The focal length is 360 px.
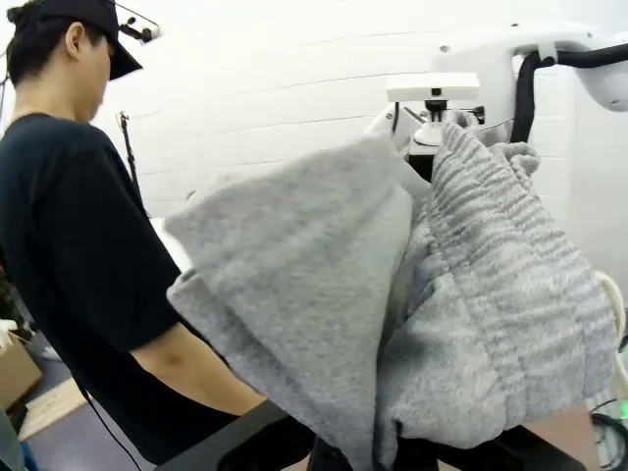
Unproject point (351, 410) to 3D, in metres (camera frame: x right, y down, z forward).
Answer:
(0.008, 0.036, 0.068)

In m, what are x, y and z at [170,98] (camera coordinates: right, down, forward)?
(-0.811, -0.800, 1.789)

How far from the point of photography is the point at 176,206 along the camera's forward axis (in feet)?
6.82

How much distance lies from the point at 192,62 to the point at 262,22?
44.7 centimetres

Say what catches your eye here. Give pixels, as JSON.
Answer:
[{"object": "person", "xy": [79, 246]}, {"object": "training pants", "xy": [392, 314]}]

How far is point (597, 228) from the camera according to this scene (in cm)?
141.1

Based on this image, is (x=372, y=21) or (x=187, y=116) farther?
(x=187, y=116)

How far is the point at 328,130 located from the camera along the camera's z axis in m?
1.66

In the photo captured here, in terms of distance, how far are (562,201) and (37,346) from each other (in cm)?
355.5

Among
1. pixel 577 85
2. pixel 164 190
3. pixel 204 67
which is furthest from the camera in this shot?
pixel 164 190

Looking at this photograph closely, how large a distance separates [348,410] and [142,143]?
2.25 meters

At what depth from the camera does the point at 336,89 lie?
1573 mm

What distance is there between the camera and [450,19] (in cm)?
129.7

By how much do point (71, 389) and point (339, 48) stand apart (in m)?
2.43

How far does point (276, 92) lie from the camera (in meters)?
1.65

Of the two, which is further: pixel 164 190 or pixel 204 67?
pixel 164 190

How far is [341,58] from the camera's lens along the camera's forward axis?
1503 millimetres

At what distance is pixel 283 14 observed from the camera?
1466 mm
